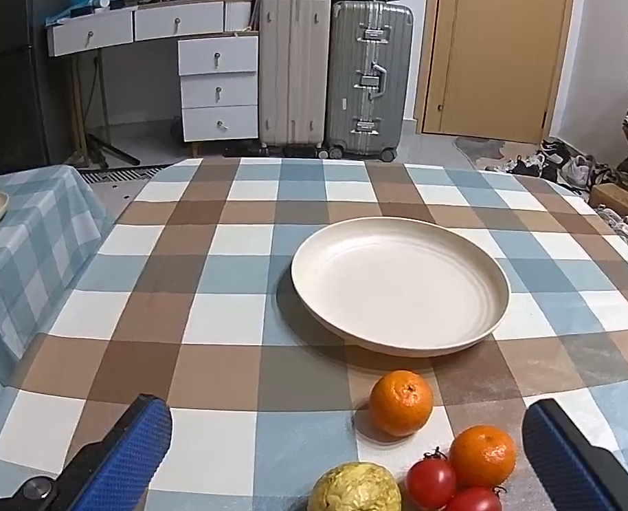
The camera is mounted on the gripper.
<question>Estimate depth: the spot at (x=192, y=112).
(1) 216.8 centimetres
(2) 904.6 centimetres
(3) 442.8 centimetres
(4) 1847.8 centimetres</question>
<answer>1</answer>
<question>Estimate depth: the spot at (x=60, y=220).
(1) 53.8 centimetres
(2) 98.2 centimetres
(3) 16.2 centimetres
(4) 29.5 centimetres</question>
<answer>2</answer>
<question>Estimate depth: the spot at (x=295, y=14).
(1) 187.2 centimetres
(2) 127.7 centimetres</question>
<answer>1</answer>
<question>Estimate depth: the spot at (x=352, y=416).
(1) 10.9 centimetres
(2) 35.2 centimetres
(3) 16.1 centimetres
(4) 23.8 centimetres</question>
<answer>2</answer>
